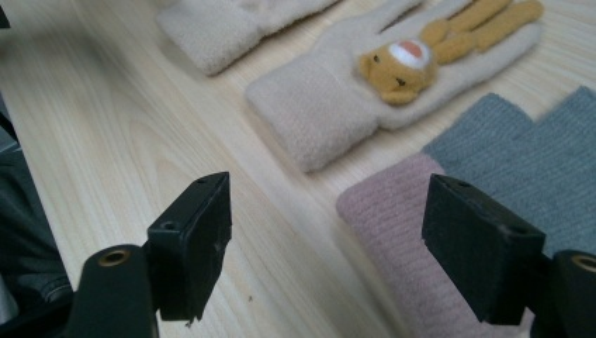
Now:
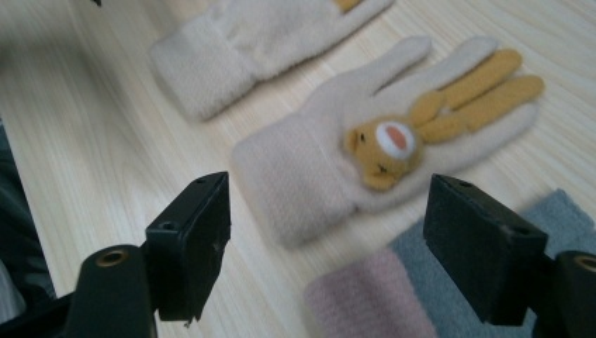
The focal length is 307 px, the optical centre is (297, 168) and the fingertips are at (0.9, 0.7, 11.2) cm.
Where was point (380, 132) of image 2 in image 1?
[393, 47]
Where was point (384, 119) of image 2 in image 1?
[395, 41]
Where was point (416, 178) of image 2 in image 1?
[435, 92]
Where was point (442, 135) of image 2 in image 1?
[453, 52]
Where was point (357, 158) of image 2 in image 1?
[373, 80]
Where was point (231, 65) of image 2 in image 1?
[237, 20]
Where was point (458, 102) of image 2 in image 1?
[463, 28]
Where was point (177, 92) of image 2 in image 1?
[185, 47]
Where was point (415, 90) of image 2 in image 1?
[419, 24]
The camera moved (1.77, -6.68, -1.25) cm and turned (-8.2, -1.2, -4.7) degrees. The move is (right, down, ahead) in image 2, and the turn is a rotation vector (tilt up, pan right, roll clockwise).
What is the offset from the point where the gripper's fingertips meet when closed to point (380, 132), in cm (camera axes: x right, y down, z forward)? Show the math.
Match in image 1: (393, 47)
Lens distortion: small
Without the rotation = (393, 47) rotated by (8.2, 1.2, 4.7) degrees = (419, 1)
Disparity in y = 1 − 132 = -131 px
Pixels from centre = 1 − 168 = -167 px
Depth = (focal length × move down − pixels from centre × move ahead) / disparity = (307 × (-6.68) − (-167) × (-1.25)) / (-131) = (-2050.76 − 208.75) / (-131) = -2259.51 / (-131) = 17.2 cm
Right of the camera = (x − centre x) × depth / focal length = (380 − 297) × 17.2 / 307 = 4.7 cm
Down from the camera = (y − centre y) × depth / focal length = (132 − 168) × 17.2 / 307 = -2.0 cm
Offset = (right, down, depth) − fingertips = (4.7, -2.0, 17.2) − (0.9, 0.7, 11.2) = (3.8, -2.7, 6.0) cm
Would the fingertips close on that exact spot? no
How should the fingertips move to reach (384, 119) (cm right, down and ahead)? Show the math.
Match in image 1: (395, 41)
Lens distortion: small
Without the rotation = (395, 41) rotated by (8.2, 1.2, 4.7) degrees = (422, -6)
Disparity in y = -6 − 119 = -125 px
Pixels from centre = -6 − 168 = -174 px
Depth = (focal length × move down − pixels from centre × move ahead) / disparity = (307 × (-6.68) − (-174) × (-1.25)) / (-125) = (-2050.76 − 217.5) / (-125) = -2268.26 / (-125) = 18.1 cm
Right of the camera = (x − centre x) × depth / focal length = (384 − 297) × 18.1 / 307 = 5.1 cm
Down from the camera = (y − centre y) × depth / focal length = (119 − 168) × 18.1 / 307 = -2.9 cm
Offset = (right, down, depth) − fingertips = (5.1, -2.9, 18.1) − (0.9, 0.7, 11.2) = (4.2, -3.6, 6.9) cm
Would the fingertips close on that exact spot? no
